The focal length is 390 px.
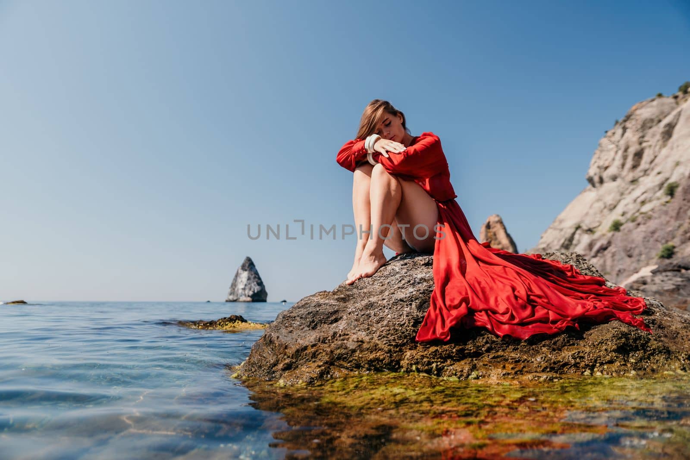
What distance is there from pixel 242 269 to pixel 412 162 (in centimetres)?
6589

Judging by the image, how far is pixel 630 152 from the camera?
121 ft

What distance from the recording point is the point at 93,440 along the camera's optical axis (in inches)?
79.4

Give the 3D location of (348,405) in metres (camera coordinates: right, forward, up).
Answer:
(0.02, 2.53, -1.13)

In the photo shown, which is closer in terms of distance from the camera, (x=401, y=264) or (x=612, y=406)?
(x=612, y=406)

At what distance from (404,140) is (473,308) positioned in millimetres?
2023

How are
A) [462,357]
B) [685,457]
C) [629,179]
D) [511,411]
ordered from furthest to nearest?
[629,179]
[462,357]
[511,411]
[685,457]

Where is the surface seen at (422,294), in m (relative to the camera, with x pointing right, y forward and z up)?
(0.71, 3.57, -0.59)

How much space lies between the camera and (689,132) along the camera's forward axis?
30469mm

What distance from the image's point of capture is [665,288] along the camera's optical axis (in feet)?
50.8

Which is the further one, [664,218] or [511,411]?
[664,218]

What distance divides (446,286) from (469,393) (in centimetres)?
112

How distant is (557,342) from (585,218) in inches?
1648

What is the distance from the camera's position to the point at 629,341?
3.13 m

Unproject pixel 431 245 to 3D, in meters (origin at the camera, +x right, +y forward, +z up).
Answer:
(0.94, 4.28, -0.17)

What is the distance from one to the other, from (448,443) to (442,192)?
2.81m

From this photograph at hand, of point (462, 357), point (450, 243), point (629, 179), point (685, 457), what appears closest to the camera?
point (685, 457)

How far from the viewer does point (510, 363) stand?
3.06 m

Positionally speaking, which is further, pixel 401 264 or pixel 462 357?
pixel 401 264

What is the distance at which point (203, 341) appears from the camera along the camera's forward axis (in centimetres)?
684

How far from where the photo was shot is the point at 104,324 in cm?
980

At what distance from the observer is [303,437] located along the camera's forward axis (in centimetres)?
197

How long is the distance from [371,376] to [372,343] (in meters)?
0.29
